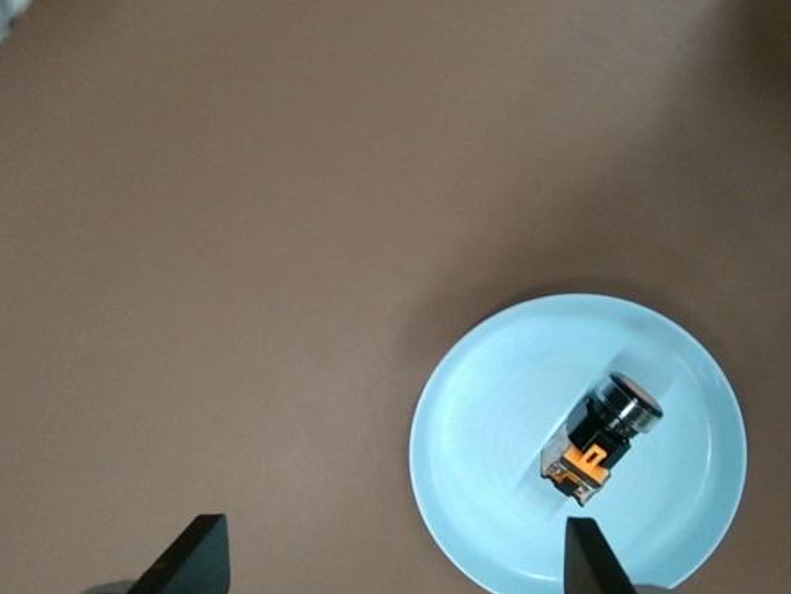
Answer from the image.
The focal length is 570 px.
Q: Please give the three-axis offset from the jaws to the light blue plate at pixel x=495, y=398. Measure in cm.
A: right 4.6 / up 1.0 / forward 16.5
